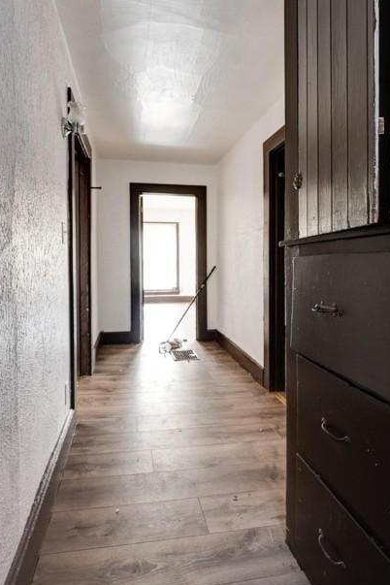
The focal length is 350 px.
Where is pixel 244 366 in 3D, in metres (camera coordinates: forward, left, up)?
(3.32, -0.47, -0.68)

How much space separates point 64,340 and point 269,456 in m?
1.25

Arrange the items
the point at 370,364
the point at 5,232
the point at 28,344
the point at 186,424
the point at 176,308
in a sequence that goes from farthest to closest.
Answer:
the point at 176,308, the point at 186,424, the point at 28,344, the point at 5,232, the point at 370,364

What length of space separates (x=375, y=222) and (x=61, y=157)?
1674 mm

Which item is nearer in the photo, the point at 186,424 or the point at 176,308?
the point at 186,424

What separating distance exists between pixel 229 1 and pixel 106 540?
2316 millimetres

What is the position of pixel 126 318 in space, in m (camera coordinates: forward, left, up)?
(4.31, 0.84, -0.31)

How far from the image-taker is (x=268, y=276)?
9.06 ft

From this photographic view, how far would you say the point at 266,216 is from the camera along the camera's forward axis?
2.78m

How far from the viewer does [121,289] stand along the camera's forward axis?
424cm

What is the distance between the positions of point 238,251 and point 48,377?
7.90ft

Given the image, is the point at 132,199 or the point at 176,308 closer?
the point at 132,199

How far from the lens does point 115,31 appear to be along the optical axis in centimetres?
179

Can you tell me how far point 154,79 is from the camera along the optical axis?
2.26 m

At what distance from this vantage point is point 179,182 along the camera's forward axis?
14.0 ft

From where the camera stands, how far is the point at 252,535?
4.38ft

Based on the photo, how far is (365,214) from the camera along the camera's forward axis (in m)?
0.78

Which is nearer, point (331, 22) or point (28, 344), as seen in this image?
point (331, 22)

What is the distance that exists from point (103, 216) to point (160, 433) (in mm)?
2801

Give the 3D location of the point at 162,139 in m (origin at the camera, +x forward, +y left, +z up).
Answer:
(3.42, 0.33, 1.54)

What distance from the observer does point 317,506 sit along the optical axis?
1047 millimetres

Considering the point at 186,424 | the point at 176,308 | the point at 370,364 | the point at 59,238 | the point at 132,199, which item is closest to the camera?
the point at 370,364

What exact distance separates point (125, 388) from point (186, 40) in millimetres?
2420
